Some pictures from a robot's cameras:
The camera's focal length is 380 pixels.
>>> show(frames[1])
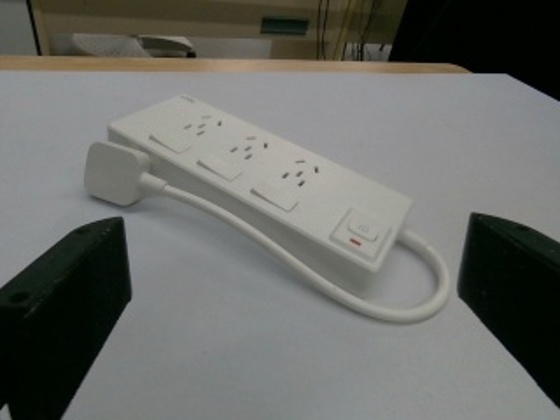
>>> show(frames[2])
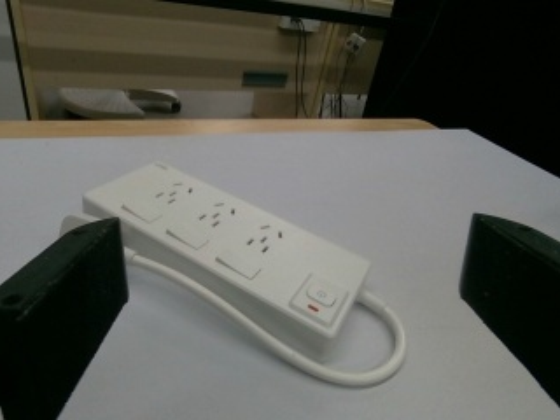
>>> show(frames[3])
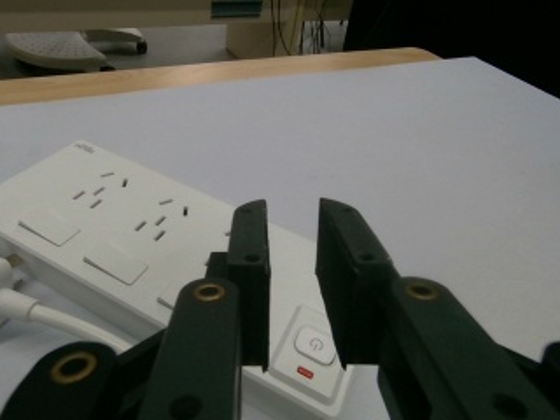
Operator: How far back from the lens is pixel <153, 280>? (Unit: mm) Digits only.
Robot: 177
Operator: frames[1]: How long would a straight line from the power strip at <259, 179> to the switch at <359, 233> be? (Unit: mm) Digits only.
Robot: 74
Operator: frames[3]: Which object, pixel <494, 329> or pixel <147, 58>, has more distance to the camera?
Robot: pixel <147, 58>
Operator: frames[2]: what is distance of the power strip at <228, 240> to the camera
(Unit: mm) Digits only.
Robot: 274
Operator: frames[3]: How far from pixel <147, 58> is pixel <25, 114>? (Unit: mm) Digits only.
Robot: 1748
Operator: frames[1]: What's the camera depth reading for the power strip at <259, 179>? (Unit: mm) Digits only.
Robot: 255
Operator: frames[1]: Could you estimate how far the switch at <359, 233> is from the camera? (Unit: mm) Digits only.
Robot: 230
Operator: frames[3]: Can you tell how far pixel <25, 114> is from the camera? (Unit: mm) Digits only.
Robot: 300
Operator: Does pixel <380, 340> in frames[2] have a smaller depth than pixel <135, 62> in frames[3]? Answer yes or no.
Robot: yes
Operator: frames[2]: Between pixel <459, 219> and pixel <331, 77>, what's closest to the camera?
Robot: pixel <459, 219>
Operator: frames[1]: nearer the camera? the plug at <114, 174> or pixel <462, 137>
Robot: plug at <114, 174>
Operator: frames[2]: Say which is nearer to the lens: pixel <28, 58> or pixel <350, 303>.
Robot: pixel <350, 303>
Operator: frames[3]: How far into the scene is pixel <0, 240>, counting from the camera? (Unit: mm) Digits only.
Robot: 183
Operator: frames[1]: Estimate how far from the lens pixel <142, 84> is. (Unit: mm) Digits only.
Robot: 382
